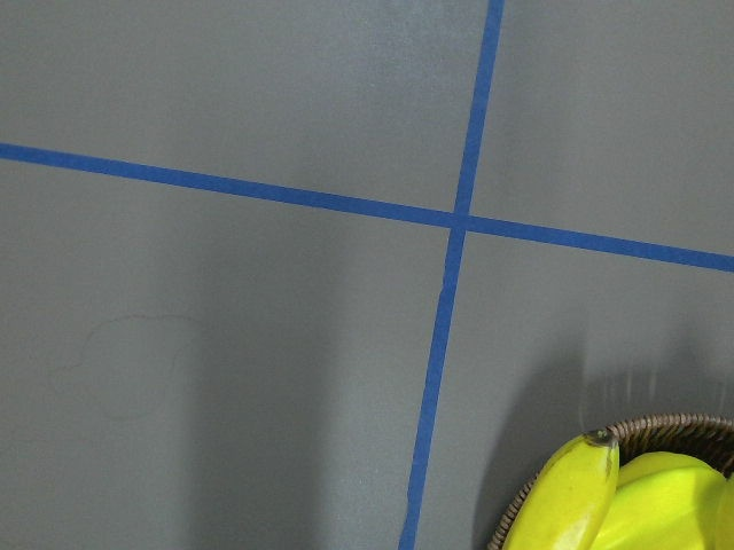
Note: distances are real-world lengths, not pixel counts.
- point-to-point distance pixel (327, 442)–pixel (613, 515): 0.170 m.
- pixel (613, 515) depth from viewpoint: 0.285 m.
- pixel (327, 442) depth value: 0.344 m.
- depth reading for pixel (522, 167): 0.341 m.
